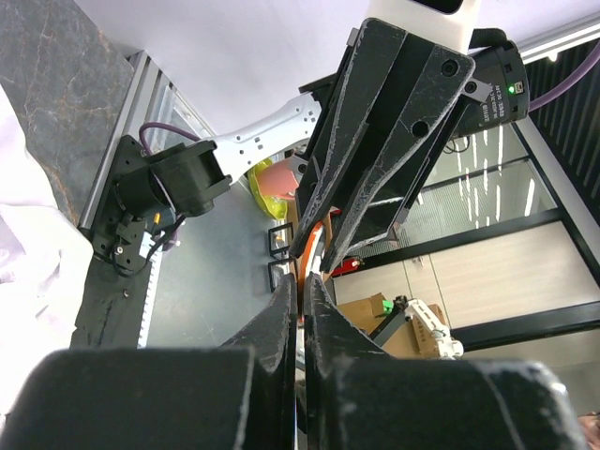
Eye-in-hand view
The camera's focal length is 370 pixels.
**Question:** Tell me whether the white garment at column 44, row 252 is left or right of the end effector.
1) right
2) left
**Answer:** 2

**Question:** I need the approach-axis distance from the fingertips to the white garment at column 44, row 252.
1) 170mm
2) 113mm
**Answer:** 2

